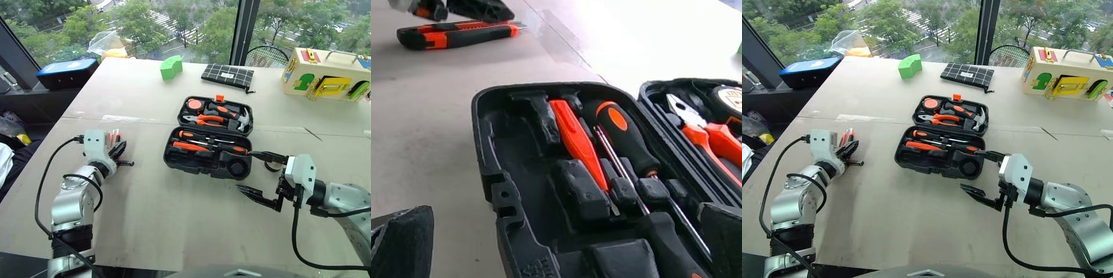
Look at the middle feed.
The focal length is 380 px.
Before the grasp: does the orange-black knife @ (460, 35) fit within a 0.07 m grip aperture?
yep
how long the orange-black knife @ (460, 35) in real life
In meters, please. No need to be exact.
0.14
